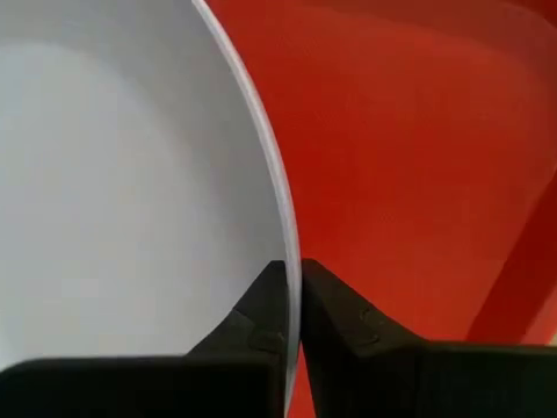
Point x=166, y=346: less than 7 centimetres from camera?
No.
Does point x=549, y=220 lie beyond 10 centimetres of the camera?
Yes.
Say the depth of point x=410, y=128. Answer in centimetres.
17.7 centimetres.
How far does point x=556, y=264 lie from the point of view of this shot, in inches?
6.3 inches.
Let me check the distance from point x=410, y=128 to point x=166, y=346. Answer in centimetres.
14.3 centimetres.
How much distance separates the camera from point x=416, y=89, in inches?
6.8 inches.
